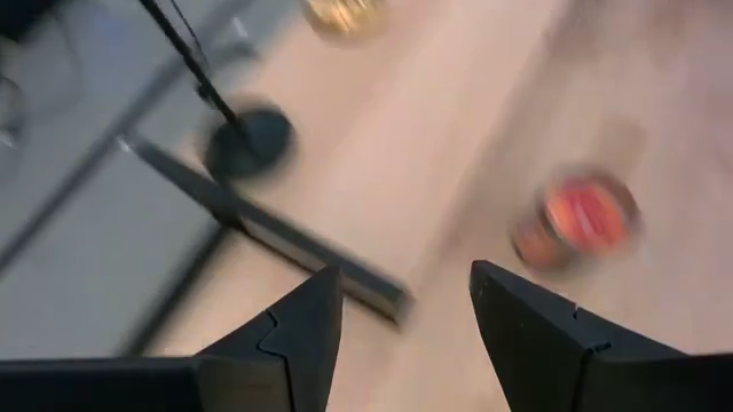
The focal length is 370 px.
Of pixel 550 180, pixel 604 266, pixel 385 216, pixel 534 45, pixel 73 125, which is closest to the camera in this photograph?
pixel 385 216

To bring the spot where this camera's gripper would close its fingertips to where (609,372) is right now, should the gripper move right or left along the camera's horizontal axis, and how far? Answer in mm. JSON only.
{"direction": "right", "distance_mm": 25}

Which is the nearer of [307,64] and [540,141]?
[307,64]

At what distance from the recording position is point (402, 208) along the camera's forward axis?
241 millimetres

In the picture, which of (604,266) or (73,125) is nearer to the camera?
(604,266)

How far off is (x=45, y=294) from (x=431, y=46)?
169.7cm

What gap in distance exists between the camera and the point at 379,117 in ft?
0.881

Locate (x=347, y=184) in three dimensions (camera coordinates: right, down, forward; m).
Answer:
(-0.015, -0.017, 0.250)

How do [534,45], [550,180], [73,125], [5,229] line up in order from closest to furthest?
[534,45] < [550,180] < [5,229] < [73,125]

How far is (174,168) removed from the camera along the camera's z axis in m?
0.256

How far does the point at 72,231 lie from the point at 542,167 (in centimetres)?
171.0

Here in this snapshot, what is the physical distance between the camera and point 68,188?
4.956ft

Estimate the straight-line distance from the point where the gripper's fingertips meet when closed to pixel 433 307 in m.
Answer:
0.264

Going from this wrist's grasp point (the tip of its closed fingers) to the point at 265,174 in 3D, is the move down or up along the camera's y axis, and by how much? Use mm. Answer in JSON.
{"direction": "up", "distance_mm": 43}

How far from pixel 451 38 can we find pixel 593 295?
27.1 cm

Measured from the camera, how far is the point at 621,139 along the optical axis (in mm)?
411

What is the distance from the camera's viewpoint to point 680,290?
1.144 feet

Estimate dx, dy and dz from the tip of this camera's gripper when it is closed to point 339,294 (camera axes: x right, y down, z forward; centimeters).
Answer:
(-1.8, 0.2, -1.5)

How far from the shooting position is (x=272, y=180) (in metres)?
0.254

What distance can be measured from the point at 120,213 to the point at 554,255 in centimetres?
161.4

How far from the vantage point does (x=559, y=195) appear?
318 mm

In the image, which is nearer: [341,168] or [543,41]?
[341,168]

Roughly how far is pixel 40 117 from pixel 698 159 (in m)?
2.158

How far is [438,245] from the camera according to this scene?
0.231 metres

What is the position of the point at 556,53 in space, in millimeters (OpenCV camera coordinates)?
(233, -196, 460)

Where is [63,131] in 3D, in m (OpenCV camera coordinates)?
(-1.291, -0.334, 1.548)

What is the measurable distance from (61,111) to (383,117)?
1912 mm
